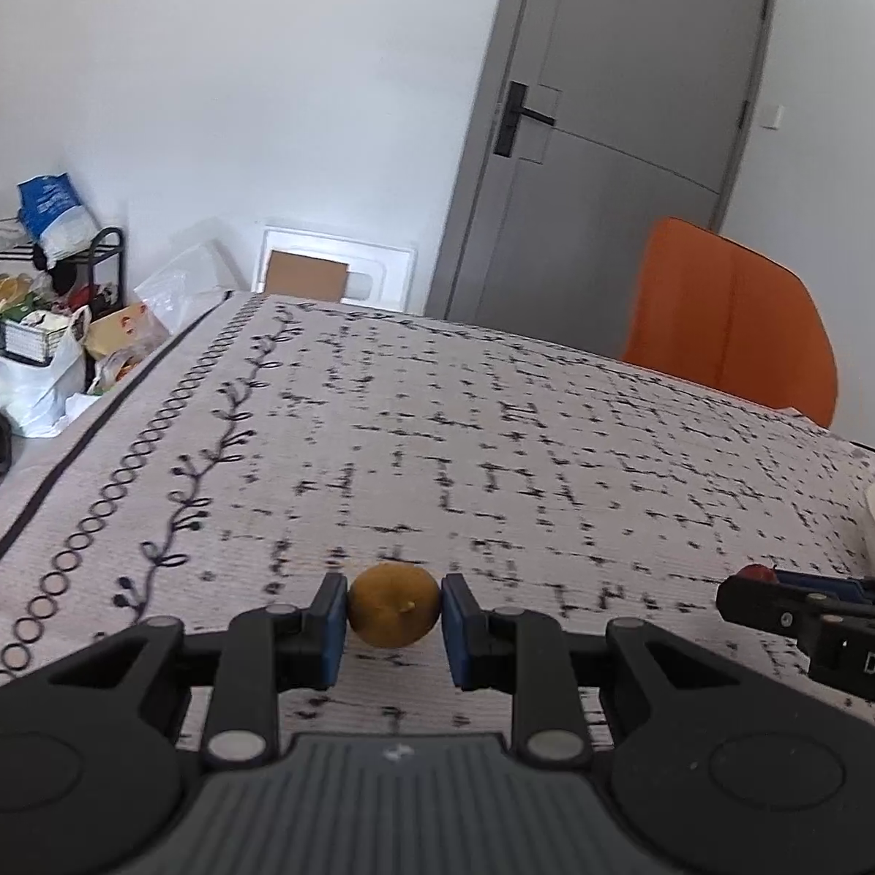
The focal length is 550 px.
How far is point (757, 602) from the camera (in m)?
0.159
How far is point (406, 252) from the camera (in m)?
1.568
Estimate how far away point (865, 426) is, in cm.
87.6
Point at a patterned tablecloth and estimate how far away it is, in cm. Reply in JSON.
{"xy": [476, 438], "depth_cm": 30.2}
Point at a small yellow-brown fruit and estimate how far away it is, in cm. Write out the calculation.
Pixel: (393, 604)
Edges: (393, 562), (393, 649)
Size in the image = 649 - 562 = 87 px
True size: about 2.3 cm
Distance = focal length * true size / size in the image = 550 * 2.3 / 87 = 14.5 cm
